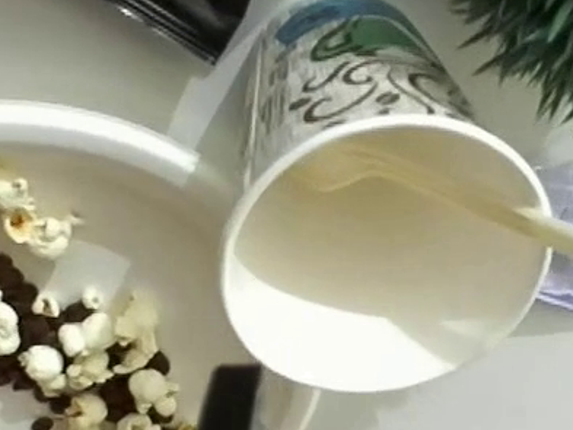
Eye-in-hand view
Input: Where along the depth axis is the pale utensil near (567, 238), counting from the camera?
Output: The pale utensil near (567, 238) sits about 26.0 centimetres away.
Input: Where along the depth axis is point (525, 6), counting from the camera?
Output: Point (525, 6) sits about 25.0 centimetres away.
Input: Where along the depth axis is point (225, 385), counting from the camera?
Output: Point (225, 385) sits about 14.6 centimetres away.
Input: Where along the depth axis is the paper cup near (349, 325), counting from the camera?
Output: The paper cup near (349, 325) sits about 30.8 centimetres away.
